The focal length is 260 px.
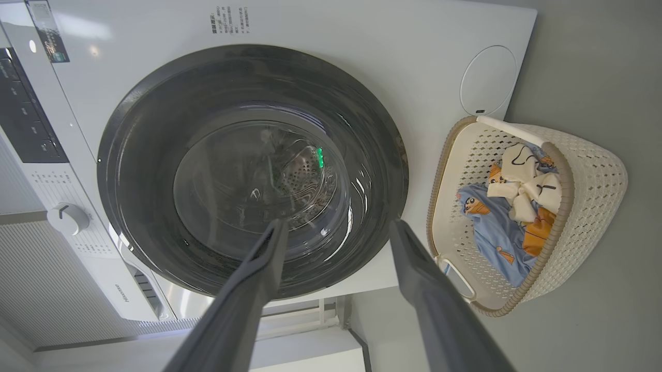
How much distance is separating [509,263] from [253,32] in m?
0.470

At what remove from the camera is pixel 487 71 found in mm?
396

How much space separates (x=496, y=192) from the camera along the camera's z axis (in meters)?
0.399

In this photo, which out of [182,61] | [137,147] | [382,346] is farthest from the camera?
[382,346]

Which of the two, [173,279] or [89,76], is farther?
[173,279]

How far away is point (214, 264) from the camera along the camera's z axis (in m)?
0.468

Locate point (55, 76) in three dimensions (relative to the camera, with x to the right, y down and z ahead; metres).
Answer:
(-0.341, -0.136, 0.293)

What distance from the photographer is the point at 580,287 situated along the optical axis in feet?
1.186

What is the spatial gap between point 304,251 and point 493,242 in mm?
331

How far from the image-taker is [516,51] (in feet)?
1.277

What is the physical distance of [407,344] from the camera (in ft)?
2.997

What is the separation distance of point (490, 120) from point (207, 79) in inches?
14.44

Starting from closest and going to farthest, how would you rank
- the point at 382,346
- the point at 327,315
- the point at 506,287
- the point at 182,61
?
the point at 182,61, the point at 506,287, the point at 382,346, the point at 327,315

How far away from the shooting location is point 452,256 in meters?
0.489

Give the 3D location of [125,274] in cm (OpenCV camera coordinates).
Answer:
(-38.7, 17.0, 46.6)

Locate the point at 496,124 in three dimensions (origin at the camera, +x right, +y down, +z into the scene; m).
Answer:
(0.217, -0.080, 0.327)

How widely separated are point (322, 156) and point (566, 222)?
0.345 meters

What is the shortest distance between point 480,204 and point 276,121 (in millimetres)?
351

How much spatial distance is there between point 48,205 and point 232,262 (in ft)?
0.997

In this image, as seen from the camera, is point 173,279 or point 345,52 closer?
point 345,52

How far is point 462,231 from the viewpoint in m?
0.511

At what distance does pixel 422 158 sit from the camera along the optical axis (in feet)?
1.488

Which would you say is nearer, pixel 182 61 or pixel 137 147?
pixel 182 61
